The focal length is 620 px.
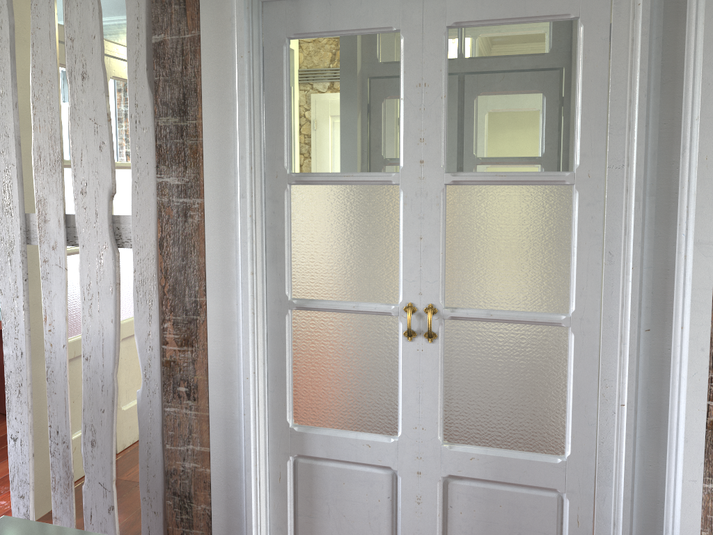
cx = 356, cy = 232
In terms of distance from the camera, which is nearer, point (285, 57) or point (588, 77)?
point (588, 77)

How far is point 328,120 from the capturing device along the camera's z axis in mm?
1951

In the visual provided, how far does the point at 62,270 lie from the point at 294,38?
1205mm

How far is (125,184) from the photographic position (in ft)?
11.3

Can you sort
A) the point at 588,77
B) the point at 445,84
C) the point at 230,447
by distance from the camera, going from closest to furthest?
the point at 588,77
the point at 445,84
the point at 230,447

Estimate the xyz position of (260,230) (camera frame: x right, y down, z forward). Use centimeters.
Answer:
(-31, -1, 201)

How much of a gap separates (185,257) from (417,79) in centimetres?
96

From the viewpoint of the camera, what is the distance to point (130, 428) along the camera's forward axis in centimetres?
353

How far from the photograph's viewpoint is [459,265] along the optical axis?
1.87 metres

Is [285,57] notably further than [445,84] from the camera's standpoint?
Yes

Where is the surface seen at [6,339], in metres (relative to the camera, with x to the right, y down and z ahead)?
(-1.35, 0.41, 2.37)

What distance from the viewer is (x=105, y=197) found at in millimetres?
2191

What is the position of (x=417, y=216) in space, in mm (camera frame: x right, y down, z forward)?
(186, -51, 1881)

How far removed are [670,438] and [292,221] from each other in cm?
126

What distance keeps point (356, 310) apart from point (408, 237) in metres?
0.29

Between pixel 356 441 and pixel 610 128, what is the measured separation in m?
1.23

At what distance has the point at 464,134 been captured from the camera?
184cm

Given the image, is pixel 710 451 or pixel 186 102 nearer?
pixel 710 451

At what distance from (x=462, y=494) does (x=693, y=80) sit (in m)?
1.36

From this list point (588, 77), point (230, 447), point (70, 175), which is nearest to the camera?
point (588, 77)

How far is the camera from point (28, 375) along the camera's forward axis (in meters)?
2.36

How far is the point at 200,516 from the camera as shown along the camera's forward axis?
2.14 metres

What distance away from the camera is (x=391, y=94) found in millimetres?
1887
